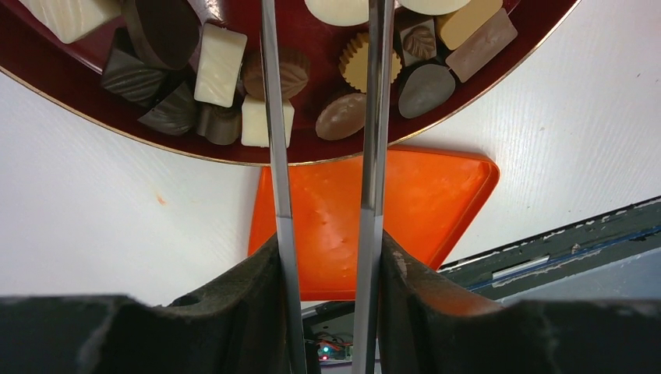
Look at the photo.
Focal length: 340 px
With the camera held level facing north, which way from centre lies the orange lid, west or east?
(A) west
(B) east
B
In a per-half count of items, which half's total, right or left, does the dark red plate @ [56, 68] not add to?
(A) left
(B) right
B
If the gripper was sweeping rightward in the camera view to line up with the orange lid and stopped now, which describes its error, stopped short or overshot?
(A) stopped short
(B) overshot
A
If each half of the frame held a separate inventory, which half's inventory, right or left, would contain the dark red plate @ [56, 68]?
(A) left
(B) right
A
